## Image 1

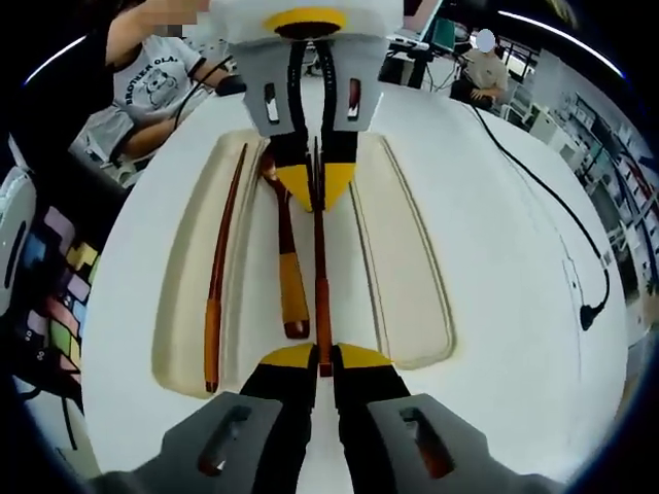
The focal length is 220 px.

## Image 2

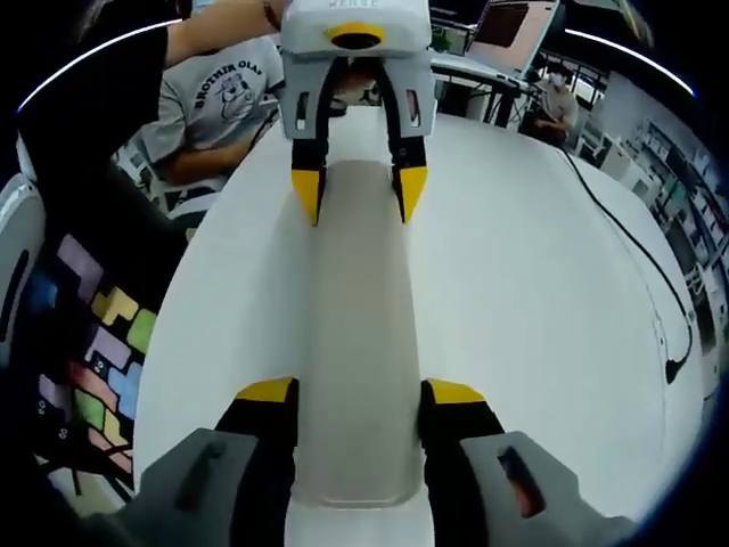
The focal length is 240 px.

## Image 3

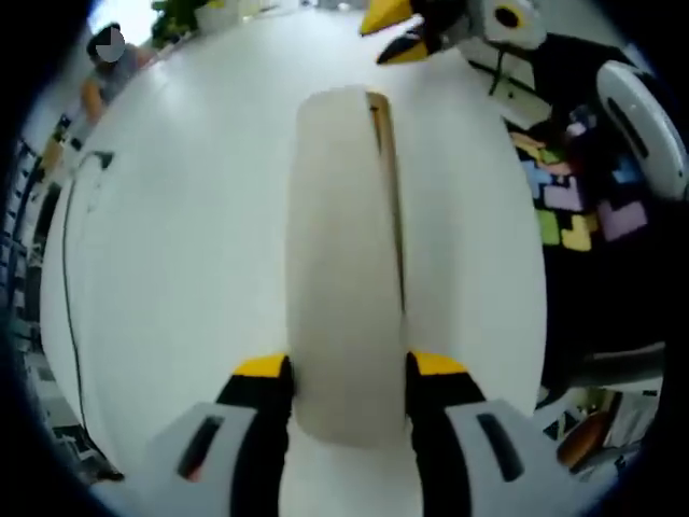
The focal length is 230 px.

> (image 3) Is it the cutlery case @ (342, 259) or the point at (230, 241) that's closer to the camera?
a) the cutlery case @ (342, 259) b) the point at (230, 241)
a)
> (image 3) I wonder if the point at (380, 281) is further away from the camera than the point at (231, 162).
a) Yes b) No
b)
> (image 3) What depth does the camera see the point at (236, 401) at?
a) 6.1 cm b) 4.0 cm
a)
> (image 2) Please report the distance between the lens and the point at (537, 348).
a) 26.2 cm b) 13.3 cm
b)
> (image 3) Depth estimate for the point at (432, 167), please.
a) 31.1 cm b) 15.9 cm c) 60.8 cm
b)
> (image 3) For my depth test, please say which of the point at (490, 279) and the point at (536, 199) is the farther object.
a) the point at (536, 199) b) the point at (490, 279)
a)
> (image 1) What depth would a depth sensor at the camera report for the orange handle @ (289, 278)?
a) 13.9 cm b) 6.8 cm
a)
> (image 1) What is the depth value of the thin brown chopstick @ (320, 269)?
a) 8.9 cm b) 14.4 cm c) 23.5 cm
b)
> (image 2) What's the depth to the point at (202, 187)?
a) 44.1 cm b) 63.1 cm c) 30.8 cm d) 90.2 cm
a)
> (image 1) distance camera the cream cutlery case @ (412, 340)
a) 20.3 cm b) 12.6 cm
b)
